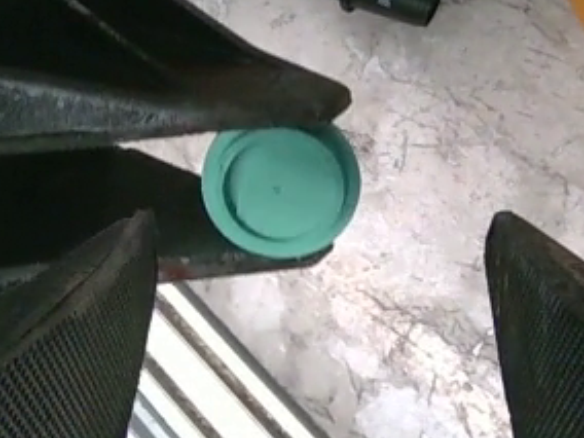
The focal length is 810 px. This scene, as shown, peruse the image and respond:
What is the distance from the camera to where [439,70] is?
1.168 feet

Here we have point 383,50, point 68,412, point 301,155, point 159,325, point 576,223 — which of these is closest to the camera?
point 68,412

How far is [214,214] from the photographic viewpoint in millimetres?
187

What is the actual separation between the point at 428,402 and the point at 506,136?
12.4 centimetres

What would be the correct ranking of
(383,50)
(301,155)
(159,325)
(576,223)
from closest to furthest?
(301,155), (576,223), (383,50), (159,325)

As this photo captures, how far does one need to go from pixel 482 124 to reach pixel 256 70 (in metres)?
0.19

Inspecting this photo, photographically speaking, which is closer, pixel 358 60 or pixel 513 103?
pixel 513 103

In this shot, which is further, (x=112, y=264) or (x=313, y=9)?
(x=313, y=9)

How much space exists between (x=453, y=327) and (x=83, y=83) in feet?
0.78

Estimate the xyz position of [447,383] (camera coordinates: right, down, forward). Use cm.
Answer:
(6.9, 7.3, 36.5)

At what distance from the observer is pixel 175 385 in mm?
434

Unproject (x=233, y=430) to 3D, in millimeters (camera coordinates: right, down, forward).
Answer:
(-29, 105, 419)

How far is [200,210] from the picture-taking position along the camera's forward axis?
0.689 ft

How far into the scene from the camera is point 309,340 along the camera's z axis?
1.296 ft

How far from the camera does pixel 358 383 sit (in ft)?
1.26

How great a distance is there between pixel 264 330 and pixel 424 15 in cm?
17.2

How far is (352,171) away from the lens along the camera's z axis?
18.5 cm

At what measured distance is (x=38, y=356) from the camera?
0.09 m

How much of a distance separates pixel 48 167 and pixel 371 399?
0.21m

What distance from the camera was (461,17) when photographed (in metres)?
0.35

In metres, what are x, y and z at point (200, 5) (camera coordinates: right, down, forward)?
(-0.047, -0.111, 0.412)

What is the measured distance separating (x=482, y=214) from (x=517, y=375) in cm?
23.0

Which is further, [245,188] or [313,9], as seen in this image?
[313,9]
